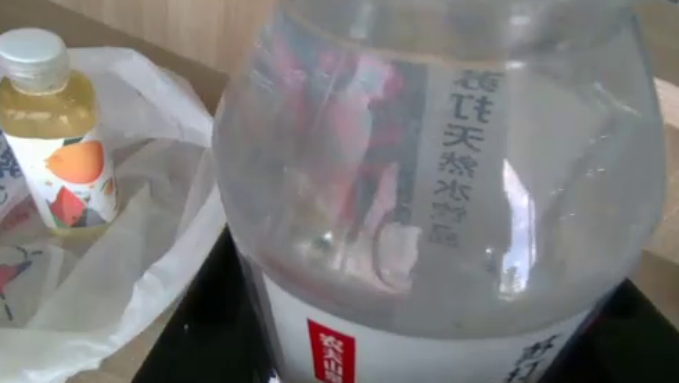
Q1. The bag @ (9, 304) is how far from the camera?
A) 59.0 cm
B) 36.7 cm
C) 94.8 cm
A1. B) 36.7 cm

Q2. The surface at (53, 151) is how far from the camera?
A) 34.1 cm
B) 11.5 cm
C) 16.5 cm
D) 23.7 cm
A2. A) 34.1 cm

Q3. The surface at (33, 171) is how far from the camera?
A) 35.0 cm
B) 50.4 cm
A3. A) 35.0 cm

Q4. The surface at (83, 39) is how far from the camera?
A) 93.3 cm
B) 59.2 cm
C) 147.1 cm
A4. B) 59.2 cm

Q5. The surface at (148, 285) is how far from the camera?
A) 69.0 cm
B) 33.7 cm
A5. B) 33.7 cm

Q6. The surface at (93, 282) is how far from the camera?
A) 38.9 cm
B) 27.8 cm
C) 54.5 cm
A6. A) 38.9 cm

